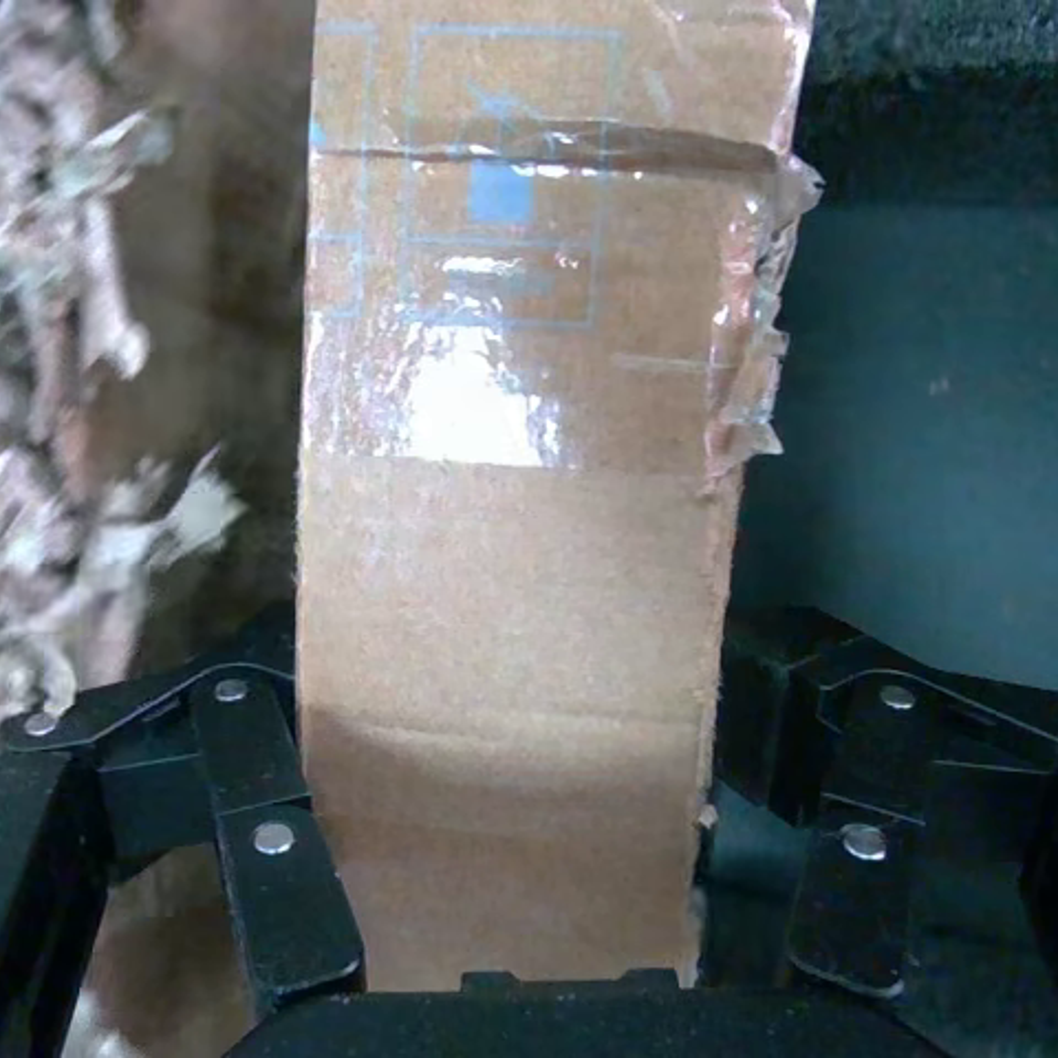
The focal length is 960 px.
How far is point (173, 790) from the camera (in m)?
0.115
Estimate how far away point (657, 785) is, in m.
0.118
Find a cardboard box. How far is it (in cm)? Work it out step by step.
Position in the image: (556, 199)
Endpoints: (301, 486), (735, 498)
Size in pixels = sqrt((735 - 301)**2 + (498 - 486)**2) = 434 px
Real size ~ 5.2 cm
Depth = focal length * real size / size in pixels = 960 * 5.2 / 434 = 11.5 cm
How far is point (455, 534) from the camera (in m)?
0.117
